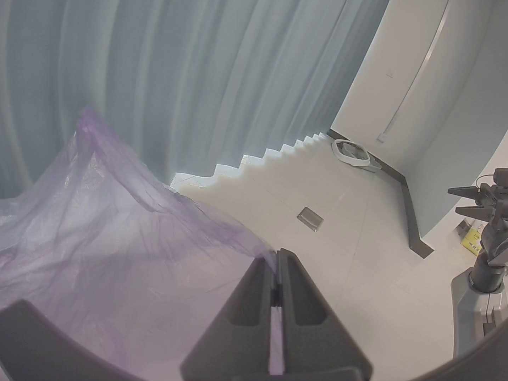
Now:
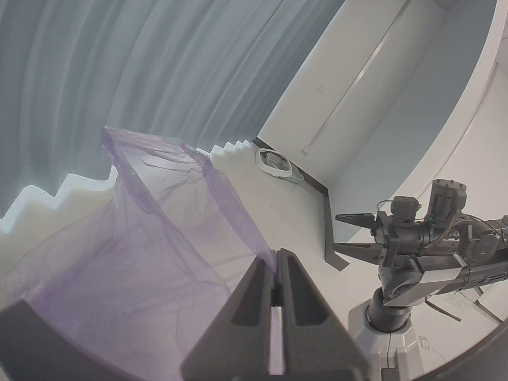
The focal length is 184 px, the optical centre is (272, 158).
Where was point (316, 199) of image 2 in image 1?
[395, 188]
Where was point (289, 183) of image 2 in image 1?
[368, 173]
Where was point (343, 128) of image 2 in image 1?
[417, 112]
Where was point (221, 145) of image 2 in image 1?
[302, 138]
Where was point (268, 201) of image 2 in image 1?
[352, 190]
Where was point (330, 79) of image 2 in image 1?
[398, 62]
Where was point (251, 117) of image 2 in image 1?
[326, 110]
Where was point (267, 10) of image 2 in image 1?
[336, 5]
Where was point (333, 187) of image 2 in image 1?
[411, 175]
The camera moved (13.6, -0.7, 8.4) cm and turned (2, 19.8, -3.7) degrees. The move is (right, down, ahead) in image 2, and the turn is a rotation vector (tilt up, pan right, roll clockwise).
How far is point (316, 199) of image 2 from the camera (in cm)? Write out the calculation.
In image 1: (395, 188)
Lens distortion: too large to triangulate
Estimated depth ≈ 191.3 cm
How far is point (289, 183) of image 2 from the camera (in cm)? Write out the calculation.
In image 1: (368, 173)
Lens distortion: too large to triangulate
Estimated depth ≈ 185.9 cm
